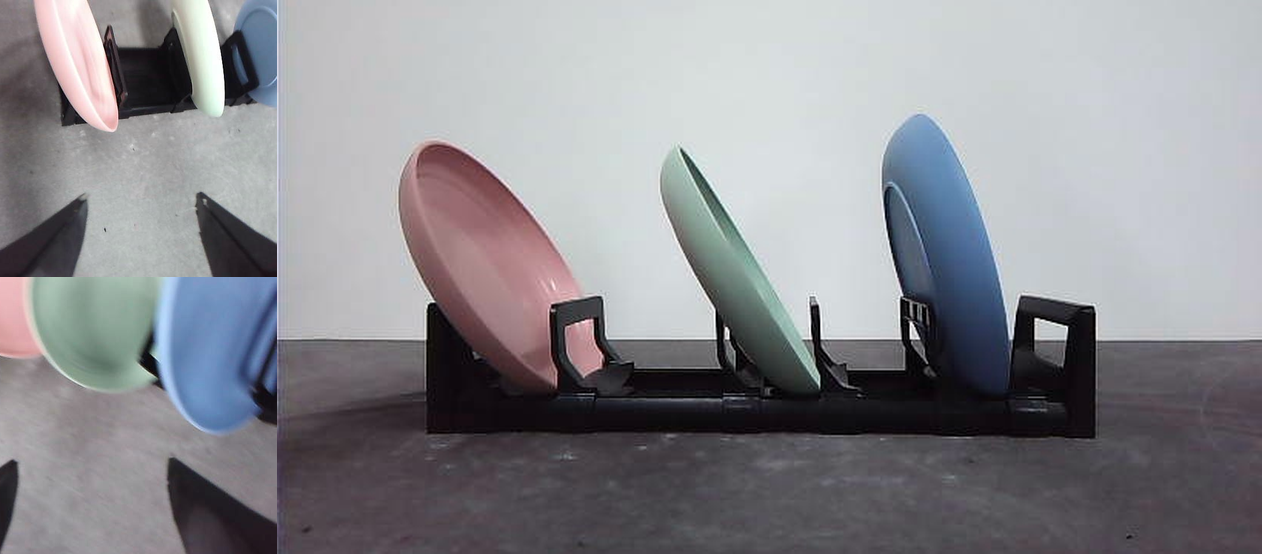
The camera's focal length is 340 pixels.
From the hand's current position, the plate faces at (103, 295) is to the right.
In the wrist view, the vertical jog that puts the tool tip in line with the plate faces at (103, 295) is 3.1 cm up.
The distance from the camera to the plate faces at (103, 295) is 39.3 cm.
